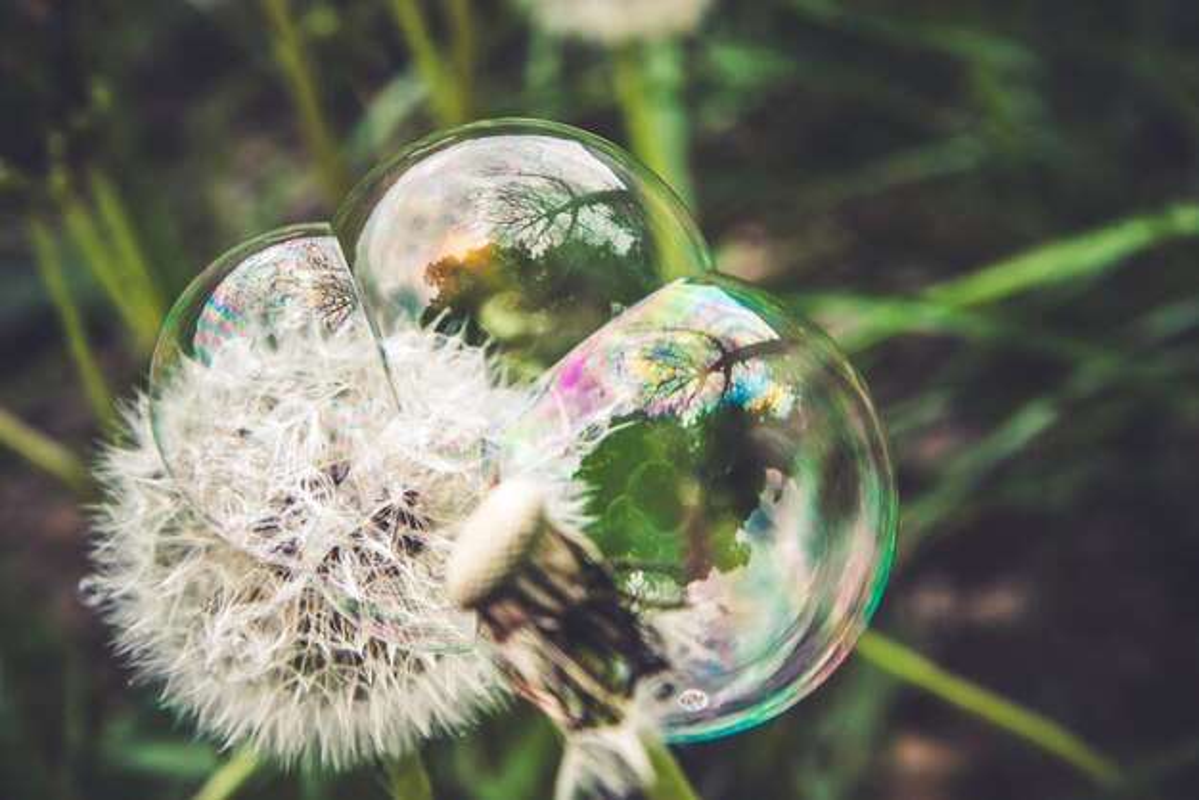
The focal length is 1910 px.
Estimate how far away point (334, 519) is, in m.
0.176
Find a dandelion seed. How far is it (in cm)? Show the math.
Position in the image: (292, 615)
Edges: (196, 718), (468, 347)
Apparent size = sqrt((468 - 196)**2 + (718 - 347)**2) = 460 px
Real size ~ 4.3 cm
Depth = focal length * real size / apparent size = 1910 * 4.3 / 460 = 17.9 cm
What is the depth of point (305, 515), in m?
0.177
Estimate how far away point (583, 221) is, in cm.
18.1
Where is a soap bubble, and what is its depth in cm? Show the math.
Position in the image: (719, 490)
Edges: (650, 295), (795, 701)
Apparent size = sqrt((795 - 650)**2 + (701 - 295)**2) = 431 px
Real size ~ 4.0 cm
Depth = focal length * real size / apparent size = 1910 * 4.0 / 431 = 17.7 cm
